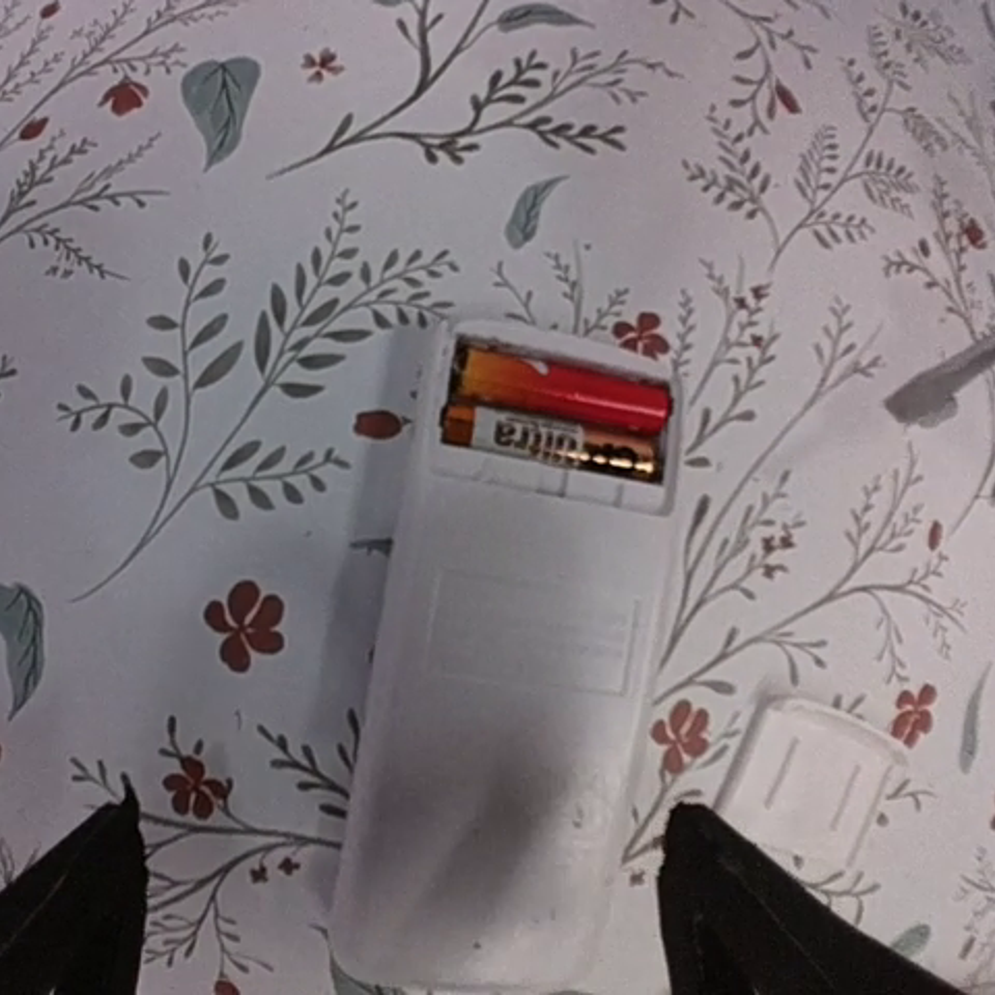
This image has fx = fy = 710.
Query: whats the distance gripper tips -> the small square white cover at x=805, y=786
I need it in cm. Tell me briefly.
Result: I estimate 11.0 cm.
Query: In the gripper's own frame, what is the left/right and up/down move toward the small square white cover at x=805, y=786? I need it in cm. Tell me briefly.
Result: Move the gripper 9.7 cm right and 3.8 cm down.
